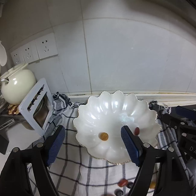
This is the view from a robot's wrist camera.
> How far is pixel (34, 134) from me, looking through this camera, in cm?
30.4 centimeters
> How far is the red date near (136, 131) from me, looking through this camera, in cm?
28.8 centimeters
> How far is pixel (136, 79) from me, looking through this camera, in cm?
36.6 centimeters
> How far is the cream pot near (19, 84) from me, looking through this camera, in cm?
22.2 centimeters
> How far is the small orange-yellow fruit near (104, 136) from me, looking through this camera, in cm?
27.7 centimeters
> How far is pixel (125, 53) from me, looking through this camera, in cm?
29.9 centimeters
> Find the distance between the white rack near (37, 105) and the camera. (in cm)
27.2 centimeters
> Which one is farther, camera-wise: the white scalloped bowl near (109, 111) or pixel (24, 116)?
the white scalloped bowl near (109, 111)
